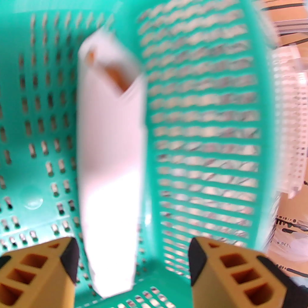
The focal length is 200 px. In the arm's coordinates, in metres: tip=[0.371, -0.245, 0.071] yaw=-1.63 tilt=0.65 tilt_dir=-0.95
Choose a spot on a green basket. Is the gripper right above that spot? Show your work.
Green basket: pixel (206, 120)
Where the gripper would land: (91, 211)
Gap right in the image ~ 0.067 m
Gap up in the image ~ 0.061 m
Image right, in the arm's axes = (cos(yaw), sin(yaw)) = (cos(-1.63), sin(-1.63)) = (-0.059, -0.998)
Image up, in the arm's axes = (-sin(yaw), cos(yaw)) = (0.998, -0.059)
Move = gap right * image right + gap up * image up = 0.067 * (-0.059, -0.998) + 0.061 * (0.998, -0.059) = (0.057, -0.070) m
Goal = tip + move = (0.371, -0.245) + (0.057, -0.070) = (0.428, -0.315) m
Distance to move = sqrt(0.057**2 + (-0.070)**2) = 0.090 m
Lined up (within 0.02 m)? 0.090 >= 0.02, so no
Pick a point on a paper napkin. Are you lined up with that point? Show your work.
Paper napkin: pixel (110, 168)
Where the gripper would land: (91, 211)
Gap right in the image ~ 0.009 m
Gap up in the image ~ 0.031 m
Image right, in the arm's axes = (cos(yaw), sin(yaw)) = (cos(-1.63), sin(-1.63)) = (-0.059, -0.998)
Image up, in the arm's axes = (-sin(yaw), cos(yaw)) = (0.998, -0.059)
Move = gap right * image right + gap up * image up = 0.009 * (-0.059, -0.998) + 0.031 * (0.998, -0.059) = (0.030, -0.011) m
Goal = tip + move = (0.371, -0.245) + (0.030, -0.011) = (0.401, -0.256) m
Distance to move = sqrt(0.030**2 + (-0.011)**2) = 0.032 m
Lined up (within 0.02 m)? 0.032 >= 0.02, so no
